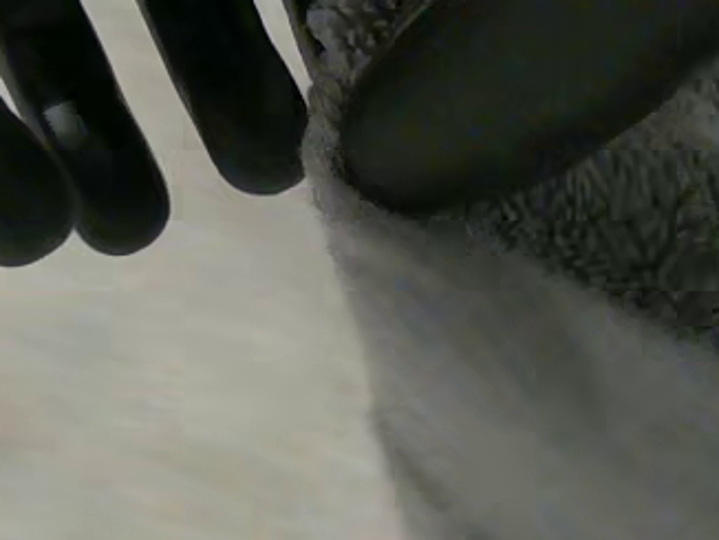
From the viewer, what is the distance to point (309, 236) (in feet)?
2.090

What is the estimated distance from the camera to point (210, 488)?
592mm

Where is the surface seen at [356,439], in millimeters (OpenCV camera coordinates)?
(-4, 121, 623)

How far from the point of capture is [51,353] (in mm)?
579

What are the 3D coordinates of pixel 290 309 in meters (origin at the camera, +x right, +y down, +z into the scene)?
(-0.051, 0.029, 0.625)

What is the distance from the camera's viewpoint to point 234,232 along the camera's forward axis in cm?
62.3

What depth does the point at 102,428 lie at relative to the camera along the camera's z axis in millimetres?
580

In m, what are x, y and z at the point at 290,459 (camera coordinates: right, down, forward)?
(-0.050, 0.133, 0.609)

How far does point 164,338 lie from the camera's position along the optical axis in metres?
0.599

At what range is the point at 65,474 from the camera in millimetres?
569

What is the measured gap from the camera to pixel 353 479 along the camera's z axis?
2.028ft

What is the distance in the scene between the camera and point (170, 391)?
23.43 inches
